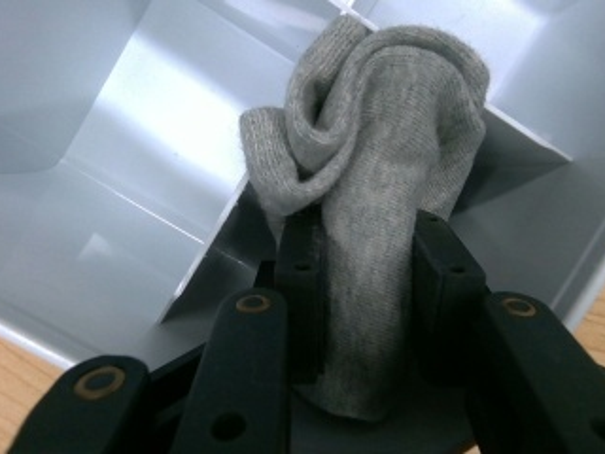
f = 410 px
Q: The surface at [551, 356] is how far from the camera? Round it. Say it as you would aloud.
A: five centimetres
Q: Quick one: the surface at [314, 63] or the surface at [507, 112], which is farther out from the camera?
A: the surface at [507, 112]
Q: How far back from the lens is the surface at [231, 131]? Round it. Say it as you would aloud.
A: fourteen centimetres
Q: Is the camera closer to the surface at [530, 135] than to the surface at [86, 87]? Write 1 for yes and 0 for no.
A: 1
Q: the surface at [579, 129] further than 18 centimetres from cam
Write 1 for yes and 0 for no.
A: 0
